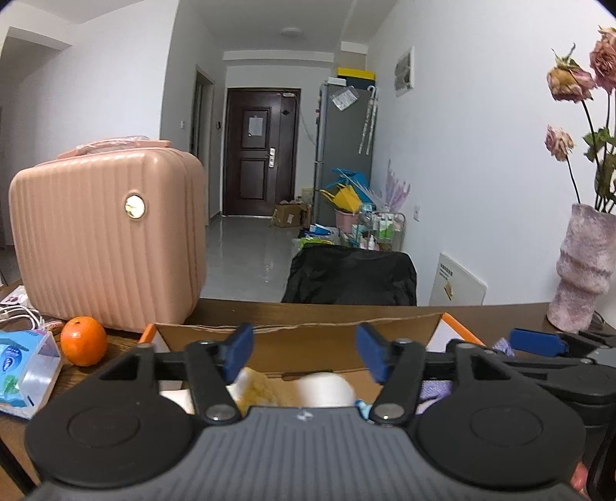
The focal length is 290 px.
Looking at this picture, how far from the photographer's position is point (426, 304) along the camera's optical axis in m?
1.481

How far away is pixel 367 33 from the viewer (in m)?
2.470

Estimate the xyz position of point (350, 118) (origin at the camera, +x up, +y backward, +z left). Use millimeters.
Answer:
(1378, -2588, -432)

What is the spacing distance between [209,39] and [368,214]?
10.079 feet

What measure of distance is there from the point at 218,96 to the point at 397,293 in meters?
3.933

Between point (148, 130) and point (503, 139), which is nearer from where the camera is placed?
point (503, 139)

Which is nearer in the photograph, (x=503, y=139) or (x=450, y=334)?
(x=450, y=334)

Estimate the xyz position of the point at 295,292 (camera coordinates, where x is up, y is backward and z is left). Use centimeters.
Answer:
(-13.0, -107.5, 4.1)

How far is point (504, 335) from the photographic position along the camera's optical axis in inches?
15.12

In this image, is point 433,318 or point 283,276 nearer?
point 433,318

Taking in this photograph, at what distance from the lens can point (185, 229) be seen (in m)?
0.319

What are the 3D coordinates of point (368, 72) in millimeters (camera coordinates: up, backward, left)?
(1959, -2545, -659)

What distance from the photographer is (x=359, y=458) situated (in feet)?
0.147

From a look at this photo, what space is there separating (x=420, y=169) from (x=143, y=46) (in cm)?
263.7

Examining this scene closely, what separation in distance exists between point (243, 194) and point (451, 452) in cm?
474.4

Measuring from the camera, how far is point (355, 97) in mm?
2513

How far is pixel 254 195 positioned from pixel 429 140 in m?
3.463

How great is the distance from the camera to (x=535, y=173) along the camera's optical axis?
27.34 inches

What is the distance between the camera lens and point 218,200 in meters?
4.361

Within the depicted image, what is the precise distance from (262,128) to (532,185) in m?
4.187

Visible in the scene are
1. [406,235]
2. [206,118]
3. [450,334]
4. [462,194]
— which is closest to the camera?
[450,334]

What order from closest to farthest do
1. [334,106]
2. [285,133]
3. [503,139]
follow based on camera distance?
1. [503,139]
2. [334,106]
3. [285,133]

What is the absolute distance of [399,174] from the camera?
6.530 ft
